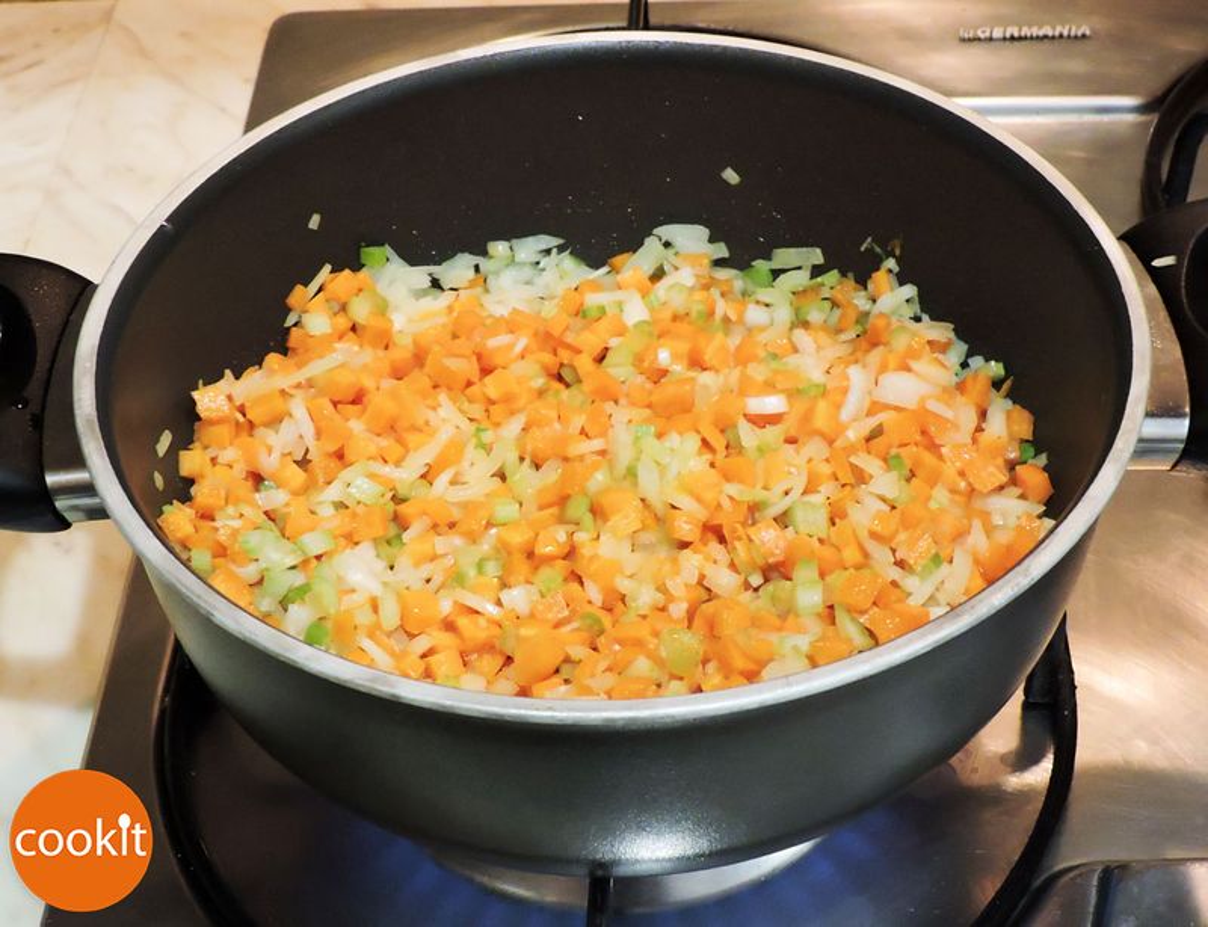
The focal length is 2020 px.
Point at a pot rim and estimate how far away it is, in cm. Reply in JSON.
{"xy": [601, 710], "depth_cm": 45.3}
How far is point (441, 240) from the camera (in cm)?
67.1
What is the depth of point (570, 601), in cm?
57.8
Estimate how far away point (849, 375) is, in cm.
63.4
